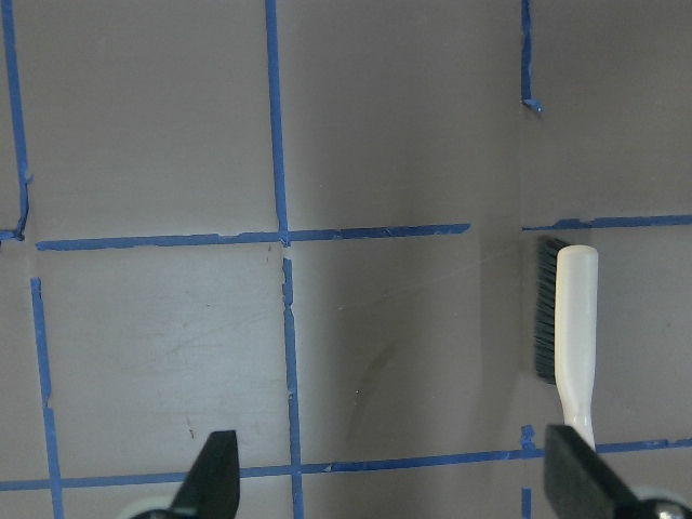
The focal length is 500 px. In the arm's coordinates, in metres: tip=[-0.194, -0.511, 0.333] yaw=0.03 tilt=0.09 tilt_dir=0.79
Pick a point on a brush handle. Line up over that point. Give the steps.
Brush handle: pixel (577, 260)
Where the gripper would land: (341, 302)
Offset right in the picture: about 0.214 m
Offset up in the picture: about 0.040 m
Picture right, in the arm's axes = (cos(yaw), sin(yaw)) = (cos(0.03), sin(0.03)) = (1.000, 0.030)
Picture up, in the arm's axes = (-sin(yaw), cos(yaw)) = (-0.030, 1.000)
Move = offset right * picture right + offset up * picture up = 0.214 * (1.000, 0.030) + 0.040 * (-0.030, 1.000) = (0.213, 0.046) m
Target = tip + move = (-0.194, -0.511) + (0.213, 0.046) = (0.019, -0.465) m
Distance to move = sqrt(0.213^2 + 0.046^2) = 0.218 m
Lined up before the move (within 0.02 m)? 0.218 >= 0.02, so no
